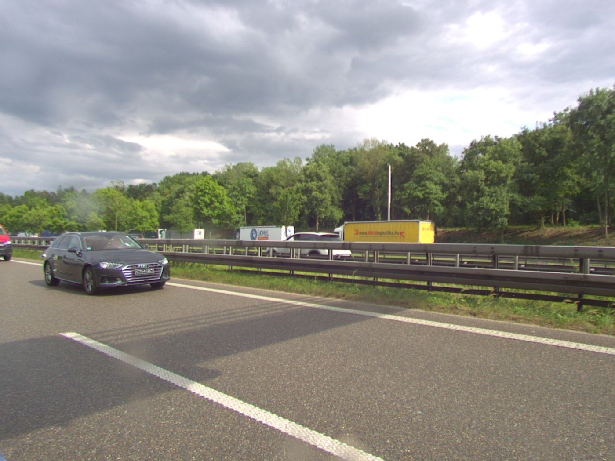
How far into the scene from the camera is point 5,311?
831 centimetres

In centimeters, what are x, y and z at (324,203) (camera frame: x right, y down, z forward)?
(290, -445, 7438)

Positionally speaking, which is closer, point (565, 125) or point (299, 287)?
point (299, 287)

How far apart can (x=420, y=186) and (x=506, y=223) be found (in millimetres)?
17102

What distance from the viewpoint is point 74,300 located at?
32.5 feet

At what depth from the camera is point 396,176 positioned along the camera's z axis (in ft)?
232

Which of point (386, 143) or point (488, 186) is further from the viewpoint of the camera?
point (386, 143)

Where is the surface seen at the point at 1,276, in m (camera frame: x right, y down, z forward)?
(-10.31, 1.51, 15.27)

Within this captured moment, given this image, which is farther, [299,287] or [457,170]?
[457,170]

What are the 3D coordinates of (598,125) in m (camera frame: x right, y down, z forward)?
(29.89, -10.49, 43.57)

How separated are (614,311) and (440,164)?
5766 cm

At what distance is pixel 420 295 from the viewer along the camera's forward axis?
8.47 metres

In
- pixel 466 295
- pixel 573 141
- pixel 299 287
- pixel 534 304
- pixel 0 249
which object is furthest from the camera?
pixel 573 141

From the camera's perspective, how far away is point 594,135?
43.6 metres

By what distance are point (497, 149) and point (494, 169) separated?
2.91 m

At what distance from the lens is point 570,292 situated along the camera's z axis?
6676 millimetres

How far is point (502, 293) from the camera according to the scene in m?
7.65

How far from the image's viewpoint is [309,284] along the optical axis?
10.2 meters

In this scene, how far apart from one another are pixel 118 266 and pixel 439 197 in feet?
175

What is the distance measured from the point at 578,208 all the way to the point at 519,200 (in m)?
24.2

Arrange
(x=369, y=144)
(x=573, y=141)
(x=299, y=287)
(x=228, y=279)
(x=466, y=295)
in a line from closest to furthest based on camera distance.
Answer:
(x=466, y=295), (x=299, y=287), (x=228, y=279), (x=573, y=141), (x=369, y=144)

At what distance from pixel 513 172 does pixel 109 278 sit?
4753cm

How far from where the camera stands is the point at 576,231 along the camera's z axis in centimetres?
5119
